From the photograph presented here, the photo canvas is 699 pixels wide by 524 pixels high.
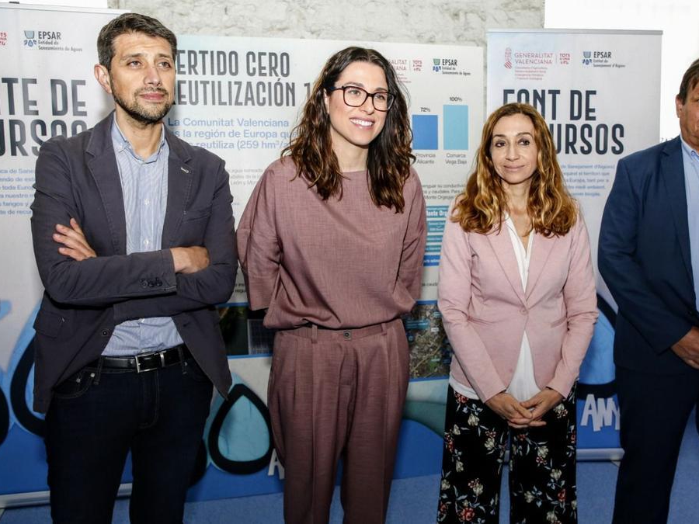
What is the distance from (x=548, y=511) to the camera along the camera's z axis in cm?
199

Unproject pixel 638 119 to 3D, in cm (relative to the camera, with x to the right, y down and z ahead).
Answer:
(140, -69, 308)

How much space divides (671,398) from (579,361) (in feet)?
1.24

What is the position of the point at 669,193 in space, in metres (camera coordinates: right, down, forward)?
(1.05, -0.22, 2.06)

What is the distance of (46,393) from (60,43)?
1.69 metres

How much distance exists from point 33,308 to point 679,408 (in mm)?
2600

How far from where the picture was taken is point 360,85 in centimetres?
182

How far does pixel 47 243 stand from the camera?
1.67 metres

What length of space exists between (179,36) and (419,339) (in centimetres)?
177

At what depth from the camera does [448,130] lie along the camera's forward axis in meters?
3.06

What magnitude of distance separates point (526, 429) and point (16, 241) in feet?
7.30

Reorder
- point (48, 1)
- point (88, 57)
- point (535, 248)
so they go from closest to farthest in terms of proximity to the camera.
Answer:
point (535, 248) → point (88, 57) → point (48, 1)

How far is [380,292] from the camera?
1838mm

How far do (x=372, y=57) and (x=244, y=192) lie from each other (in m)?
1.27

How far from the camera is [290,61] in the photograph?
2.89 m

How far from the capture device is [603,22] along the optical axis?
396 centimetres

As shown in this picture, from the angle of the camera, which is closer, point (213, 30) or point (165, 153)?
point (165, 153)

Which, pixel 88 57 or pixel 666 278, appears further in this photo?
pixel 88 57

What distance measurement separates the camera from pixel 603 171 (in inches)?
122

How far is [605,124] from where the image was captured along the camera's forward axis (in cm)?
307

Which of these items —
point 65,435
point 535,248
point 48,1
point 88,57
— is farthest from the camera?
point 48,1

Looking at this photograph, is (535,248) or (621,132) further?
(621,132)

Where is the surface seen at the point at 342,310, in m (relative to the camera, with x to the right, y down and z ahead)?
(-0.02, 0.13, 1.80)
